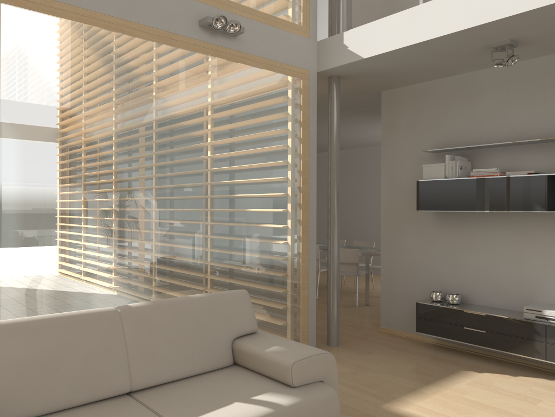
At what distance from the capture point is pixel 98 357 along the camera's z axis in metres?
2.38

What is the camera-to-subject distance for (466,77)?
4.69 metres

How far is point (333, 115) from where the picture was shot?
479cm

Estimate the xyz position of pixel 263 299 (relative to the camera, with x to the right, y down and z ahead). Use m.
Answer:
(-0.12, 0.81, 4.25)

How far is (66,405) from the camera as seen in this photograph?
223 centimetres

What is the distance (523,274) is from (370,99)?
8.74ft

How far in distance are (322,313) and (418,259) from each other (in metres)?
1.76

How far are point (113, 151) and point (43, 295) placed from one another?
3.43 ft

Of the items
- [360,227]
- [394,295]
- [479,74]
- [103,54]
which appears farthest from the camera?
[360,227]

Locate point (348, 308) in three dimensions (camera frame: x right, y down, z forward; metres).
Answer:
(0.98, 1.38, 6.63)

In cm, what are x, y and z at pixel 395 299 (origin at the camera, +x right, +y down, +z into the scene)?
(130, 101, 529)

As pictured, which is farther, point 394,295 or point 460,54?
point 394,295

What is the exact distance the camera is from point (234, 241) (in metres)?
4.04

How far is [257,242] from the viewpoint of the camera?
165 inches

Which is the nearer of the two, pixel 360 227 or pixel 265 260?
pixel 265 260

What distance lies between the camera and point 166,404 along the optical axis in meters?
2.32

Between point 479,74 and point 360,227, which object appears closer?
point 479,74

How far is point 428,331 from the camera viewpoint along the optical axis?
4656 millimetres

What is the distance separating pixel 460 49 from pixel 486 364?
2736 mm

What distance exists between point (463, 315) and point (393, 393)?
4.06 feet

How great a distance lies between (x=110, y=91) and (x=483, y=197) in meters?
3.20

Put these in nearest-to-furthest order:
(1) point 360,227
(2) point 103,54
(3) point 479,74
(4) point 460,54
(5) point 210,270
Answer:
(2) point 103,54, (5) point 210,270, (4) point 460,54, (3) point 479,74, (1) point 360,227

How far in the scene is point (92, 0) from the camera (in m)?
3.25
